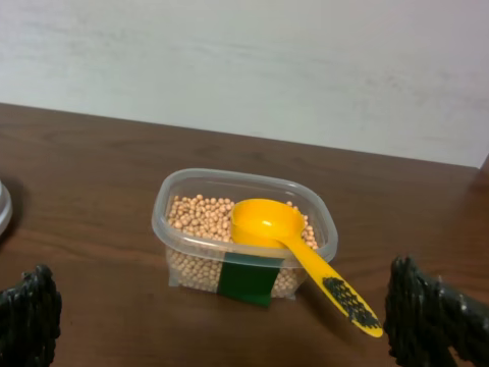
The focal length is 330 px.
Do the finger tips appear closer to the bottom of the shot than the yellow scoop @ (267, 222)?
yes
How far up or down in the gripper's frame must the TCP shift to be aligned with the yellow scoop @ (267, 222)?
down: 3.2 in
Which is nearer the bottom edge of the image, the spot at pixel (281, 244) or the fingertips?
the fingertips
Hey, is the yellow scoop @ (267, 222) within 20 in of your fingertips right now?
yes
